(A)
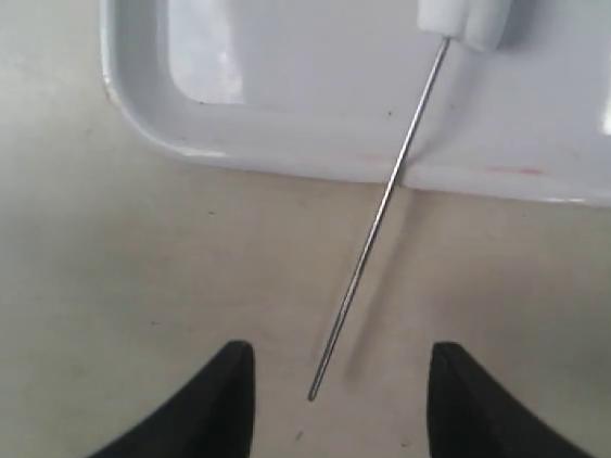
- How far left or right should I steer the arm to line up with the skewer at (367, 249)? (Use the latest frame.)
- right: 8 mm
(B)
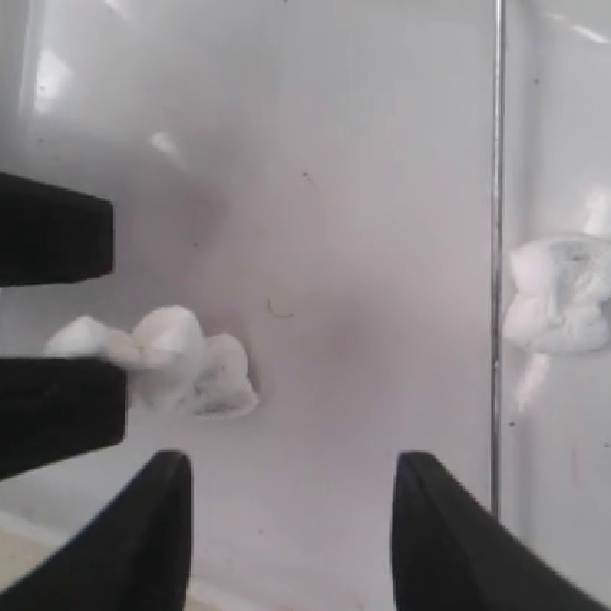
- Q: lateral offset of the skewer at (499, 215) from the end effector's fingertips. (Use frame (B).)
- right: 55 mm
